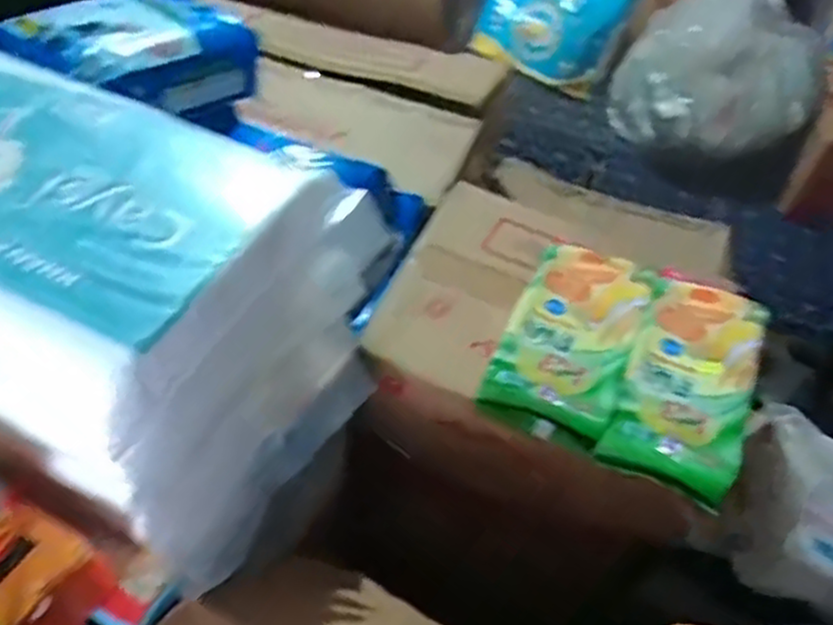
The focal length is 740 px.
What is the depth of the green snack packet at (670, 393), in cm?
66.3
